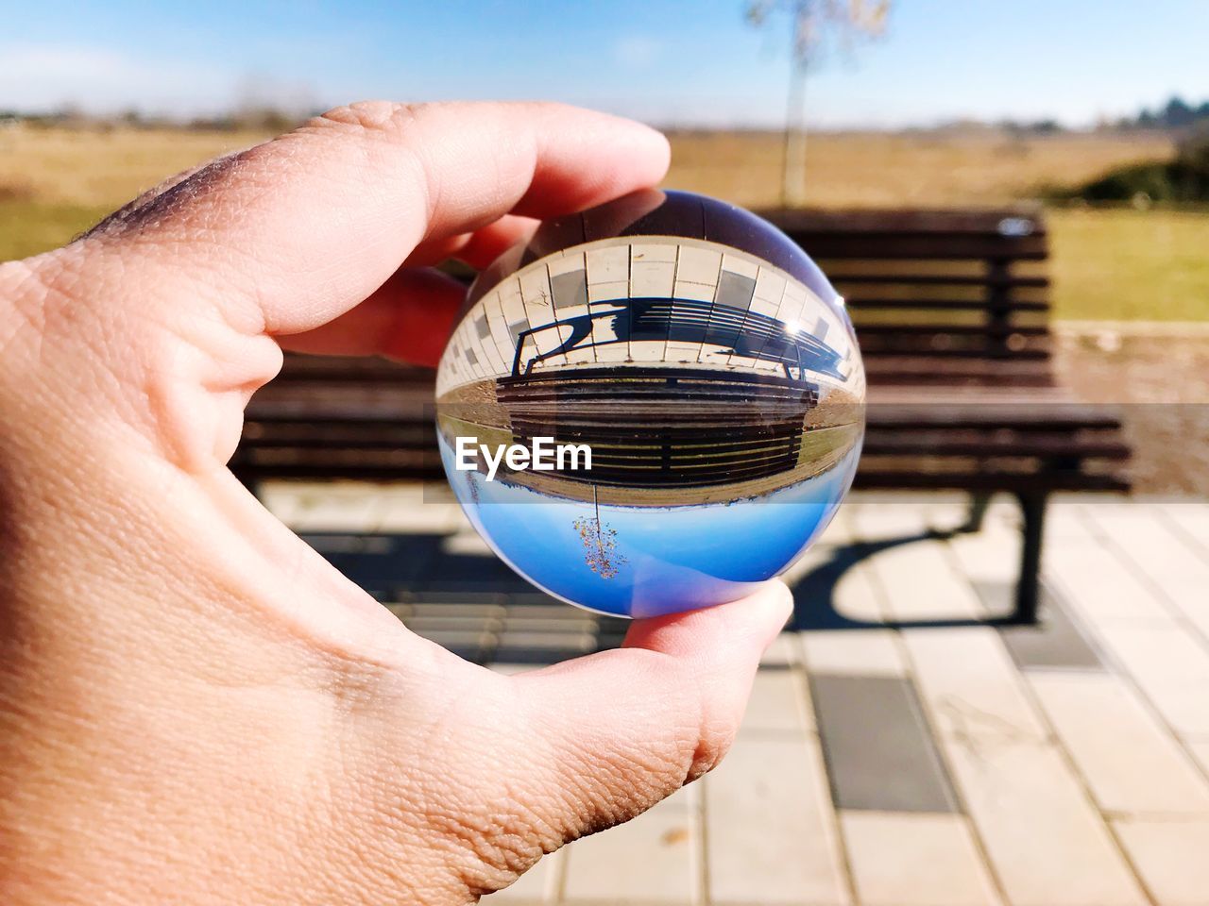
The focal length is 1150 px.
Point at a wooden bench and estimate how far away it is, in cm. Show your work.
Location: (914, 367)
Endpoints: (249, 415), (1114, 415)
Size in pixels = 1114 - 249 = 865 px
Actual size: about 170.0 cm
Distance from the camera = focal length * actual size / size in pixels = 1150 * 170.0 / 865 = 226.0 cm
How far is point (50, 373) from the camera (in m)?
0.875
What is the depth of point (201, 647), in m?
0.887
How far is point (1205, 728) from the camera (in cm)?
183.1
